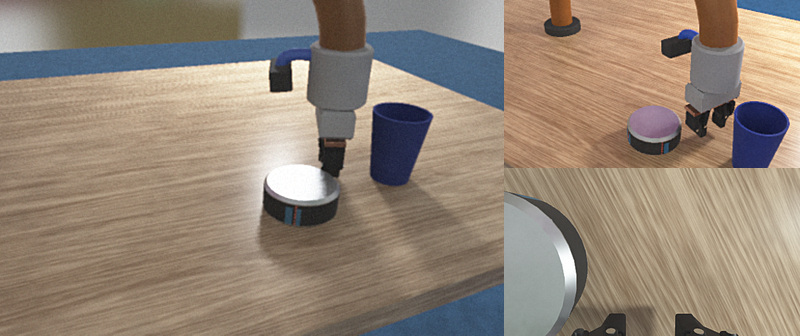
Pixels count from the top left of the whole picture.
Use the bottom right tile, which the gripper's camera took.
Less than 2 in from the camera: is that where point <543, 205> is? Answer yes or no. no
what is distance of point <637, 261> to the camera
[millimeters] roughly 124 mm
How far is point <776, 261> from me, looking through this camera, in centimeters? roughly 13.5 cm
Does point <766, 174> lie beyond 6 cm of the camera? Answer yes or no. yes
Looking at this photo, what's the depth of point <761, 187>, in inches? roughly 4.9 in
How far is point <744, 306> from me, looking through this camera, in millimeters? roughly 138 mm
